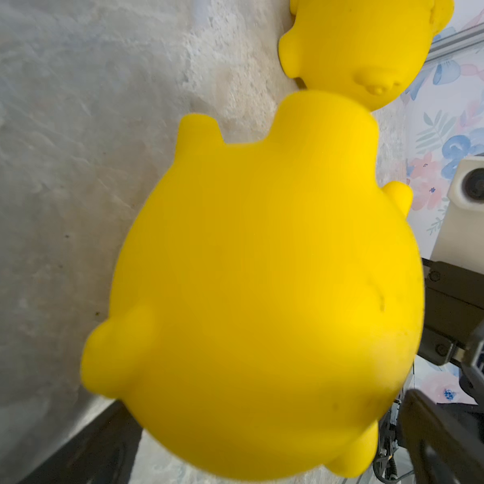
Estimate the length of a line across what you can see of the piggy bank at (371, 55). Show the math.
Real size ≈ 10.3 cm
Endpoints: (279, 55), (427, 55)
Size in pixels = 427 - 279 = 148 px
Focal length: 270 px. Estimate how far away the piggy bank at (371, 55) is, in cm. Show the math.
Depth = focal length · real size / size in pixels = 270 · 10.3 / 148 = 18.8 cm
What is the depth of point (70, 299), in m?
0.092
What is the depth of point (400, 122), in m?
0.634
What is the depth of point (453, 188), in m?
0.187
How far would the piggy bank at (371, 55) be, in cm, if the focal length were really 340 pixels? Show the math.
Depth = focal length · real size / size in pixels = 340 · 10.3 / 148 = 23.7 cm
